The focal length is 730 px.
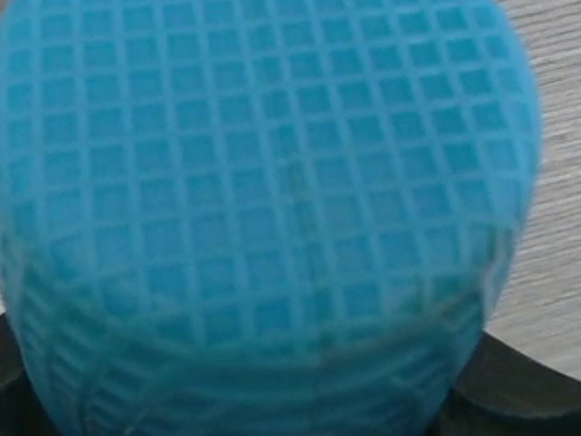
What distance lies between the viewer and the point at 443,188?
0.064 m

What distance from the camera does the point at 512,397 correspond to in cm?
7.0

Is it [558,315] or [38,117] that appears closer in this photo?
[38,117]

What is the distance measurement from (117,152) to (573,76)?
0.417 ft

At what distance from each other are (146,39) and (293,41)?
0.046 ft

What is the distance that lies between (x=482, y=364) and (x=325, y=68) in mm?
39

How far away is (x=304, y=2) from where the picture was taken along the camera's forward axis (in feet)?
0.235

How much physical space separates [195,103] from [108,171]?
0.40 inches

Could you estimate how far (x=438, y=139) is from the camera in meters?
0.066

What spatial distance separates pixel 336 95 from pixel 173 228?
0.020 meters

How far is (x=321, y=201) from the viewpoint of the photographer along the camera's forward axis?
0.062 m

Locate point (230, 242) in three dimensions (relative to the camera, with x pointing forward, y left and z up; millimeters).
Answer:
(60, 5, -2)

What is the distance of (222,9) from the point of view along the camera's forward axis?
0.232ft

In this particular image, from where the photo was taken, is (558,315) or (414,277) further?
(558,315)

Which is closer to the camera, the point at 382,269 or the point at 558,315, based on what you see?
the point at 382,269

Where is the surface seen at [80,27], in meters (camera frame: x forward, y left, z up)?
(0.070, 0.021, 0.019)

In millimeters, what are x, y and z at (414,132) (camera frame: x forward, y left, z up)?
(66, -11, 8)

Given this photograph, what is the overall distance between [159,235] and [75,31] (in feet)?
0.079

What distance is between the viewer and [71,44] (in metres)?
0.069

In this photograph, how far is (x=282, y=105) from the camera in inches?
2.60

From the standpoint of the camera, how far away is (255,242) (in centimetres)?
6.0
